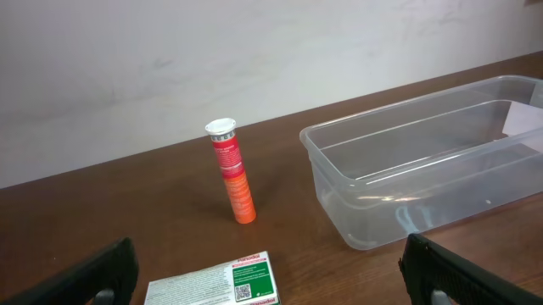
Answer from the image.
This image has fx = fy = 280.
3D dist point (379, 136) to point (331, 250) (cm) ... 16.3
farther of point (185, 48) and point (379, 136) ... point (185, 48)
distance from camera to point (215, 242) (cm) ... 33.9
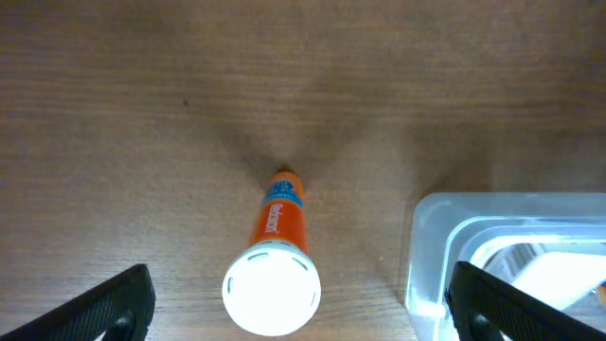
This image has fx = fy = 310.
3D dist point (589, 21) to point (100, 159) (cm) ... 37.7
farther of point (292, 287) and point (68, 265) ... point (68, 265)
distance from camera to point (390, 279) (cm) ... 26.0
